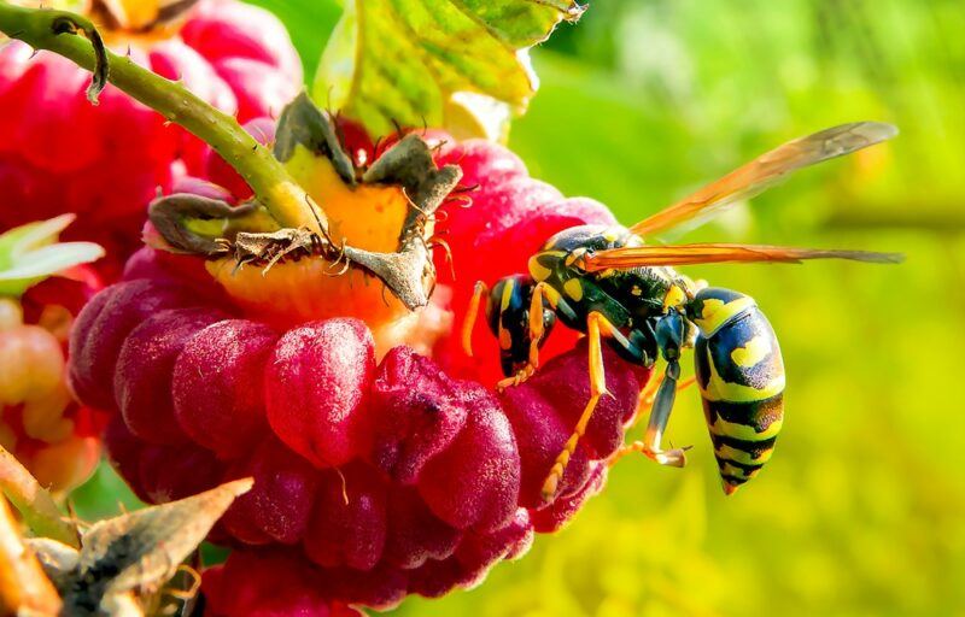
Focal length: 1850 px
Input: How wide does the red raspberry at (351,411) measure?
Output: 1.9 cm
Input: I want to know how far the red raspberry at (351,411) is from the camera.
(A) 9.4 cm (B) 4.1 cm (C) 6.2 cm
Output: (C) 6.2 cm
Input: Estimate the actual length of the wasp.
Output: 1.9 cm
